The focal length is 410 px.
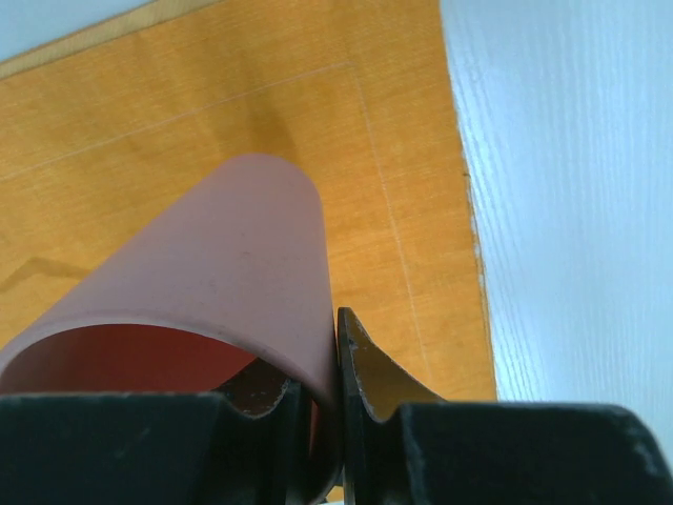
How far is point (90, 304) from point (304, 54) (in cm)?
17.5

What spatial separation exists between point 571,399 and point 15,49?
0.444 metres

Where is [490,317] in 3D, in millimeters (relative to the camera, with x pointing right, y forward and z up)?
(111, 295, -44)

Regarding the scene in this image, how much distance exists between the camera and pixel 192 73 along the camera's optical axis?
217 millimetres

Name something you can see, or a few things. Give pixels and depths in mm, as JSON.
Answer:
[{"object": "cup", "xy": [222, 274], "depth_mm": 100}]

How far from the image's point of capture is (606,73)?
0.219 m

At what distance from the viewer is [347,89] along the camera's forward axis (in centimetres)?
22.0

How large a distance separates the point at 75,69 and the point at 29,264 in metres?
0.136

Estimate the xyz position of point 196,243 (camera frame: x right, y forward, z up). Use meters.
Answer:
(-0.038, 0.111, 0.003)

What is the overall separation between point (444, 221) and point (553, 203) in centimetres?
6.9

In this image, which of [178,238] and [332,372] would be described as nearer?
[332,372]

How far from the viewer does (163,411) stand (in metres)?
0.033

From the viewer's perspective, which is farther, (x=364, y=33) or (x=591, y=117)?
(x=591, y=117)

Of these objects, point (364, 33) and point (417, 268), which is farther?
point (417, 268)

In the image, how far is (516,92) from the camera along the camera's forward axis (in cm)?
22.3

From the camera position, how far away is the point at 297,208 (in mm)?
169

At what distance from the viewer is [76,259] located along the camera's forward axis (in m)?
0.270

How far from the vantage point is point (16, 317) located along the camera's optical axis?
0.291 meters
